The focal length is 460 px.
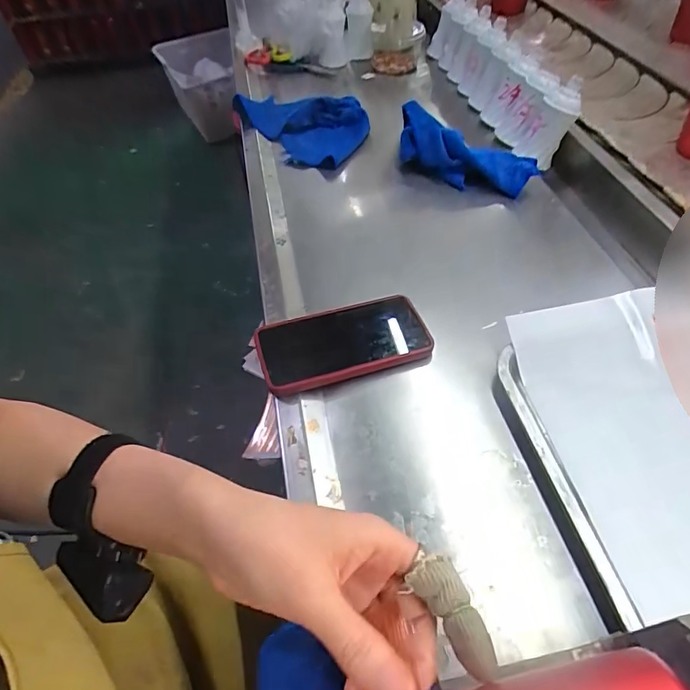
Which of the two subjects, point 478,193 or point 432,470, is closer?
point 432,470

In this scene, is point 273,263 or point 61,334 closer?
point 273,263

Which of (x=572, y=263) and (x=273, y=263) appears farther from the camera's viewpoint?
(x=572, y=263)

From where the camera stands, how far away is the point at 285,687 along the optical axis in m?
0.262

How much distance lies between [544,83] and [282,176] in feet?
1.384

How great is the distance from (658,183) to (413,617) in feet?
2.084

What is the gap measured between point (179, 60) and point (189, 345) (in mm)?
1211

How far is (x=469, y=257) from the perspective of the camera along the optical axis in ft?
2.473

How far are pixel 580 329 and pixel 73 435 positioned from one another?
44.3cm

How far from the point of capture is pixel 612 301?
1.480ft

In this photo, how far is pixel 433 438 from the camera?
1.333 ft

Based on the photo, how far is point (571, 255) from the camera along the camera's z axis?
0.699m

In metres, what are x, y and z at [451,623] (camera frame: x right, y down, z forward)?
(0.054, 0.141, 0.235)

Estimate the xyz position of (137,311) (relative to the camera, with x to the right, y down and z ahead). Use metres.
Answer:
(-0.683, -0.109, 1.526)

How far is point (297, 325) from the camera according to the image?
0.477 metres

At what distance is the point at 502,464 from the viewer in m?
0.393

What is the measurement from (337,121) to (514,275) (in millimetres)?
385

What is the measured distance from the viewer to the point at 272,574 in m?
0.210

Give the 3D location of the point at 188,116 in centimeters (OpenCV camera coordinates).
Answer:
(-70.5, -103.4, 209.9)

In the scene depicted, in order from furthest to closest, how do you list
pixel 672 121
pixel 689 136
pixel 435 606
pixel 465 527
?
pixel 672 121, pixel 689 136, pixel 465 527, pixel 435 606

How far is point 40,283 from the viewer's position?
5.487 ft

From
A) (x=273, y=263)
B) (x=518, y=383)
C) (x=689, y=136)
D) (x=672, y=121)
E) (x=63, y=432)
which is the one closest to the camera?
(x=63, y=432)

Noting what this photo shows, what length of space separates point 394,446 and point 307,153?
0.508 m
